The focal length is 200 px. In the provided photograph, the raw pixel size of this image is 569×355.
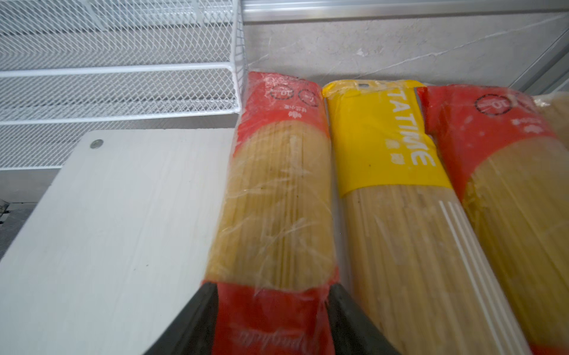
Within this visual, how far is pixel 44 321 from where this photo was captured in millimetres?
124

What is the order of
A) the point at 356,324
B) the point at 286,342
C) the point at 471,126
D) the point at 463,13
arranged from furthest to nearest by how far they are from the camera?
the point at 463,13, the point at 471,126, the point at 286,342, the point at 356,324

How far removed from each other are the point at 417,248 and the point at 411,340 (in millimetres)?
42

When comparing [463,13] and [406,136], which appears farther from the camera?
[463,13]

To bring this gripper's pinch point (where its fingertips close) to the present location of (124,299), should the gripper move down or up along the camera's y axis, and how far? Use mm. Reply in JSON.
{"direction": "down", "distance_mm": 24}

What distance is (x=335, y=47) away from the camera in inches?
10.56

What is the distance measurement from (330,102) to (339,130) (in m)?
0.041

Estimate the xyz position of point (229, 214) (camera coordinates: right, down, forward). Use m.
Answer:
(-0.026, 0.021, 0.120)

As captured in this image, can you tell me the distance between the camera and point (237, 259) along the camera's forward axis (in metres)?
0.101

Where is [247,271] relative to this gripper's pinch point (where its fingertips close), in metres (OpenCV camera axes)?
(-0.012, -0.007, 0.003)

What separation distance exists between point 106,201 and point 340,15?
11.36 inches

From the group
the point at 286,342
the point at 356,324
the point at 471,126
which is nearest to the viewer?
the point at 356,324

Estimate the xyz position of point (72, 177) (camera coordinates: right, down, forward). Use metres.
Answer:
(-0.182, 0.000, 0.180)

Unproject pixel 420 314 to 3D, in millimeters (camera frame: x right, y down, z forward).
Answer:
(71, 62, 96)

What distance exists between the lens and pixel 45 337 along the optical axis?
120mm

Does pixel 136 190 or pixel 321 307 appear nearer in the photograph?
pixel 321 307

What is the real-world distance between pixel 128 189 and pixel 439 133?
271mm

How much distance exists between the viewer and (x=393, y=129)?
0.156 meters

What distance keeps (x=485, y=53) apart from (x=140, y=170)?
45.9 centimetres

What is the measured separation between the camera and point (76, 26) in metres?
0.217

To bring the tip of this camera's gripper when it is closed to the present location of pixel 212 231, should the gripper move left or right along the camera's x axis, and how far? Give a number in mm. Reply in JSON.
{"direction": "left", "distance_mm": 45}

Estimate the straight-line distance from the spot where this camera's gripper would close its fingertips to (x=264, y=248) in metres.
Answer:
0.019

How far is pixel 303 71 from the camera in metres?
0.294

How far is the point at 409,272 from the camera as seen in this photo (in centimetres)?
10.5

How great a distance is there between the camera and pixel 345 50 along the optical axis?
0.890 feet

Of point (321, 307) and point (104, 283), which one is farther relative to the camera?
point (104, 283)

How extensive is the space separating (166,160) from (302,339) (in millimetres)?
172
